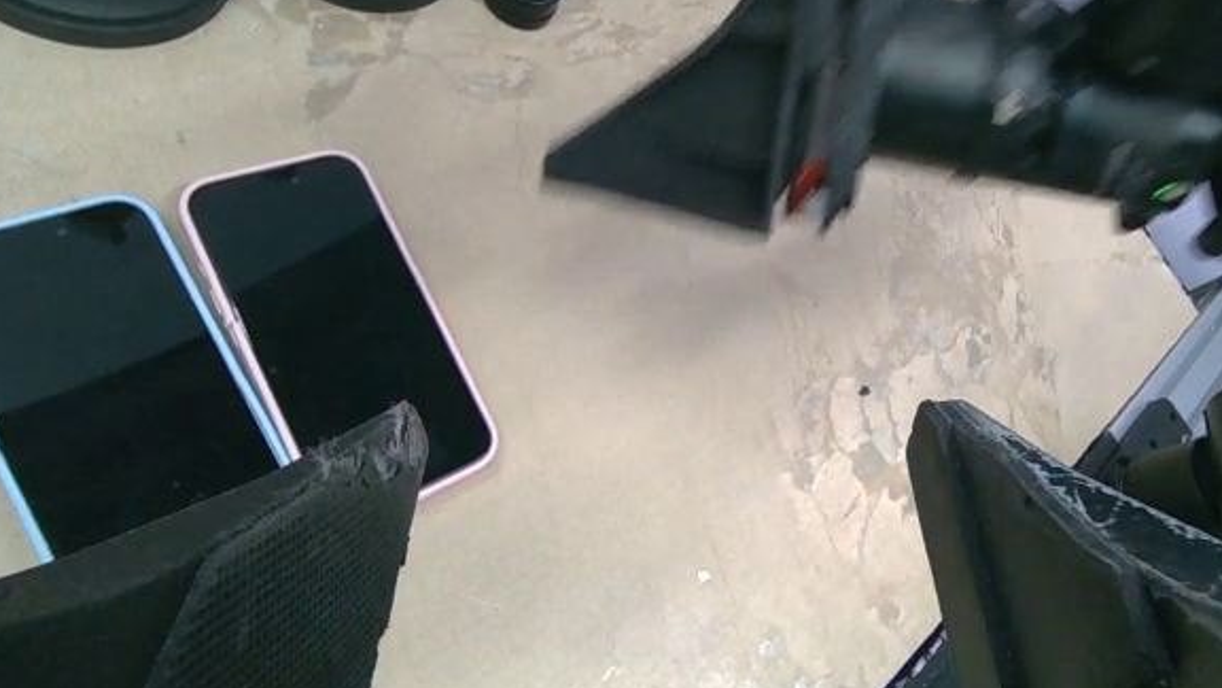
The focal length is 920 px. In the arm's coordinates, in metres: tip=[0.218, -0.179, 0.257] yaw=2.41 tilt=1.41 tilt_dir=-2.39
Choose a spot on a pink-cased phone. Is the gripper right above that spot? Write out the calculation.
Pink-cased phone: pixel (327, 153)
Going straight down, the gripper lands at: (365, 647)
Offset right in the picture: about -0.059 m
Offset up in the picture: about 0.188 m
Picture right, in the arm's axes = (cos(yaw), sin(yaw)) = (cos(2.41), sin(2.41)) = (-0.744, 0.668)
Picture up, in the arm's axes = (-sin(yaw), cos(yaw)) = (-0.668, -0.744)
Move = offset right * picture right + offset up * picture up = -0.059 * (-0.744, 0.668) + 0.188 * (-0.668, -0.744) = (-0.082, -0.179) m
Goal = tip + move = (0.218, -0.179) + (-0.082, -0.179) = (0.136, -0.358) m
Distance to move = sqrt((-0.082)^2 + (-0.179)^2) = 0.197 m
Lined up (within 0.02 m)? 0.197 >= 0.02, so no
